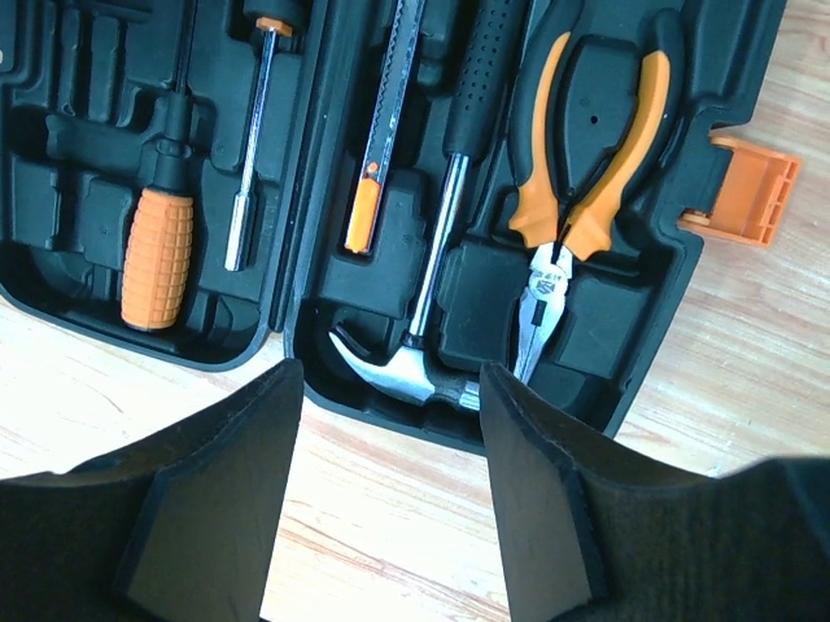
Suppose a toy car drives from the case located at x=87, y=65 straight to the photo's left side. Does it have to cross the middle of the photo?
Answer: no
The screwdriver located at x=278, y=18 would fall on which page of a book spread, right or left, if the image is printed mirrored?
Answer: right
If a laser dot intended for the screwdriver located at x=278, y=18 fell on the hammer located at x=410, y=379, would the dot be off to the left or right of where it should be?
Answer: right
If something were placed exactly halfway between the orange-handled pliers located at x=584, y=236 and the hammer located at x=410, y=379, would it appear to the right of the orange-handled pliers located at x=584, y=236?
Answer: no
